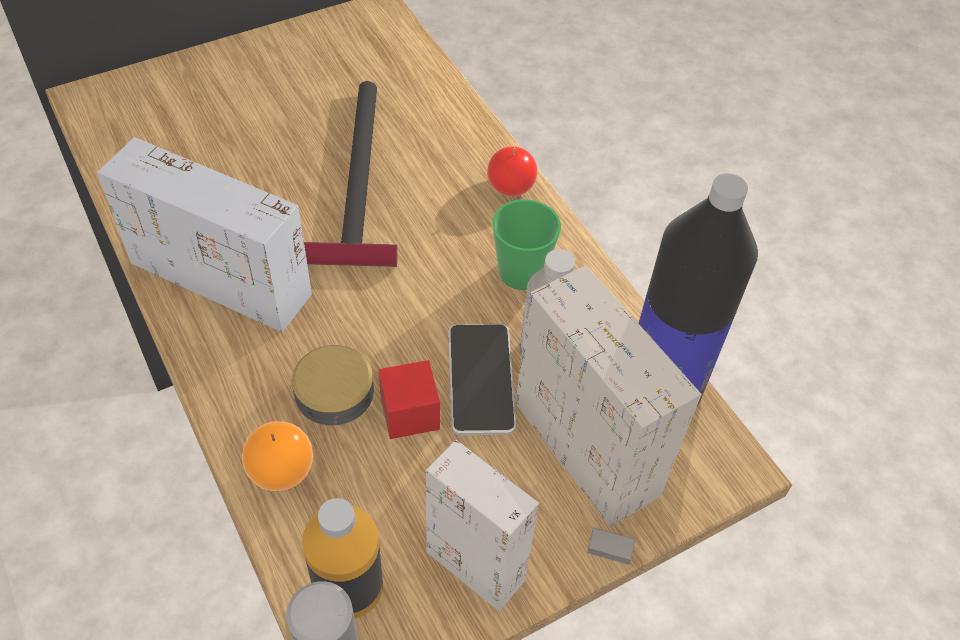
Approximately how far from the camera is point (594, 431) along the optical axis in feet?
3.065

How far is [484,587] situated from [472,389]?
0.232 m

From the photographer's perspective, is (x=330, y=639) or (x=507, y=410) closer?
(x=330, y=639)

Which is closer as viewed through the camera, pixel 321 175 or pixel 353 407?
pixel 353 407

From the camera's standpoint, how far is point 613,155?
2.392m

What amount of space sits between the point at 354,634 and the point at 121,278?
103.6 centimetres

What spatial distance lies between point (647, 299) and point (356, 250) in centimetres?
36.7

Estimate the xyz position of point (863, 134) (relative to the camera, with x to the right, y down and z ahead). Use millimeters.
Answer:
(946, -458, 2471)

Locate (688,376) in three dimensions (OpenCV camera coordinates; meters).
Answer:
(0.211, 0.057, 1.015)

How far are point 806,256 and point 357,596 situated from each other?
1.615m

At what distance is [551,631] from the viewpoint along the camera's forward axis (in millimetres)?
1696

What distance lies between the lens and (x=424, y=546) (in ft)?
3.221

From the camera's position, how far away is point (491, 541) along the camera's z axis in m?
0.845

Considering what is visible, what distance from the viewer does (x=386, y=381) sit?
3.382 feet

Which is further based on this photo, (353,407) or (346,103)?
(346,103)

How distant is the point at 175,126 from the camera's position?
1.321 meters

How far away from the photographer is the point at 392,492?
1.015m

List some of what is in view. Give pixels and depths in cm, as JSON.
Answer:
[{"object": "bottle", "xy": [345, 552], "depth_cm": 84.3}, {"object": "cup", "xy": [527, 233], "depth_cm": 118.2}]
